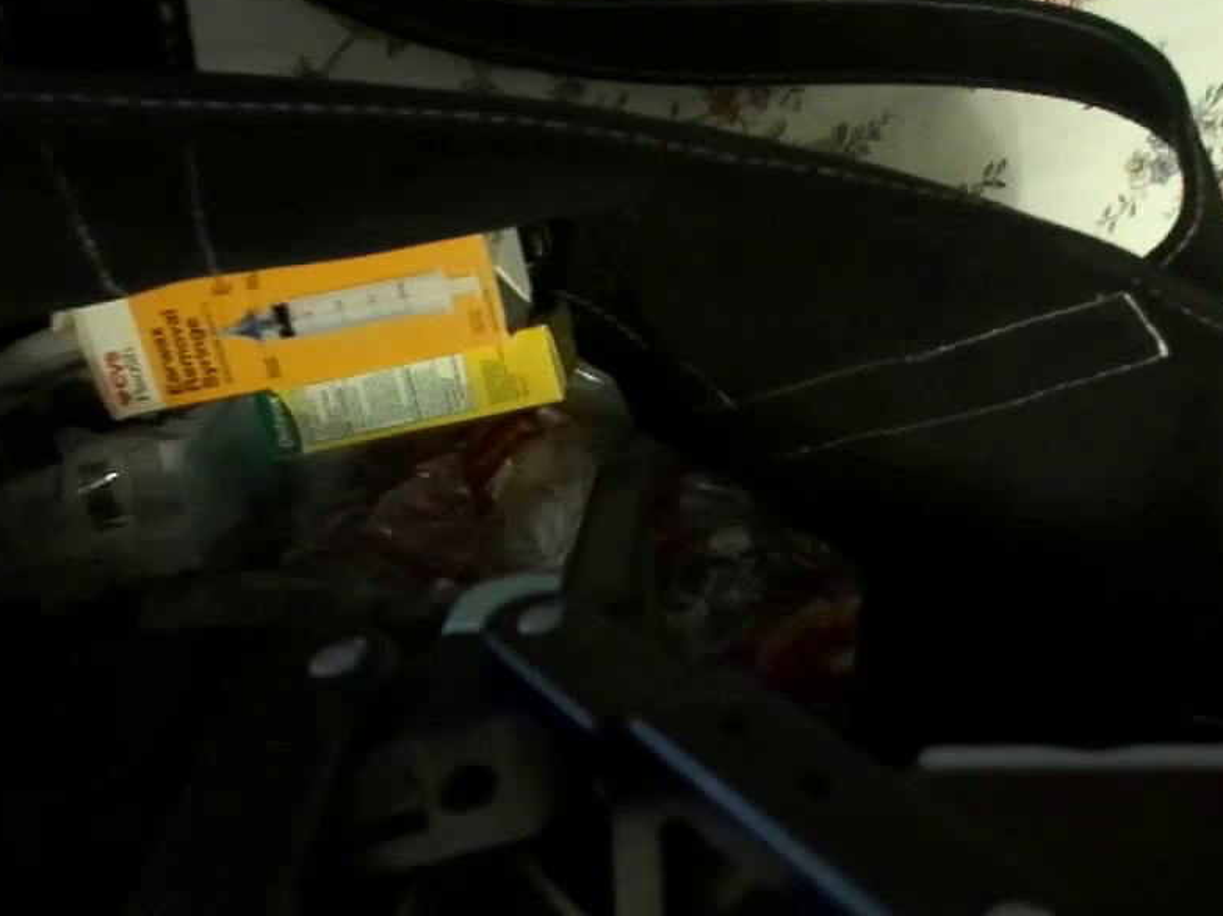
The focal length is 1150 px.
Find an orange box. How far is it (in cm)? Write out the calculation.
Location: (230, 334)
Opposite edges: (88, 361), (498, 286)
Size in pixels = sqrt((498 - 88)^2 + (361 - 286)^2) = 417 px
Real size ≈ 13.4 cm
Distance from the camera = focal length * real size / size in pixels = 1150 * 13.4 / 417 = 37.0 cm
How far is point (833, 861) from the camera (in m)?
0.076
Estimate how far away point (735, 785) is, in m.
0.084
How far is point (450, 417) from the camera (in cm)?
40.3
